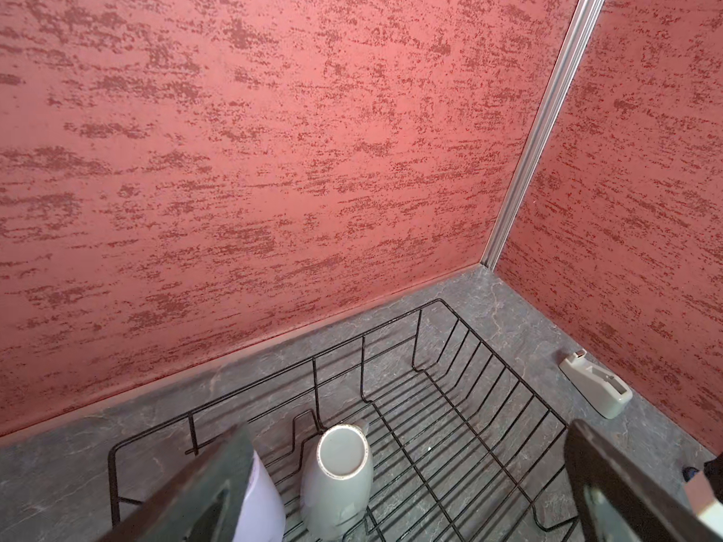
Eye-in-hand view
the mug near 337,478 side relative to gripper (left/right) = left
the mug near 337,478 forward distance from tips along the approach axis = 11.9 centimetres
